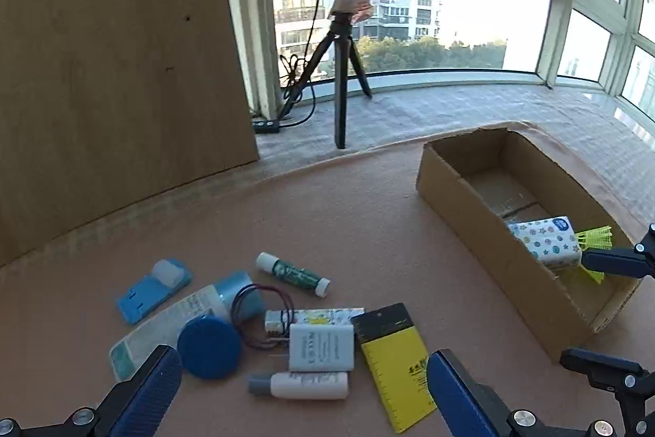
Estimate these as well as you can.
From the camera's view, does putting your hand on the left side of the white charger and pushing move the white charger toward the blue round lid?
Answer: No
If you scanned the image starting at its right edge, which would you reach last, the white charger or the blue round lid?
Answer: The blue round lid
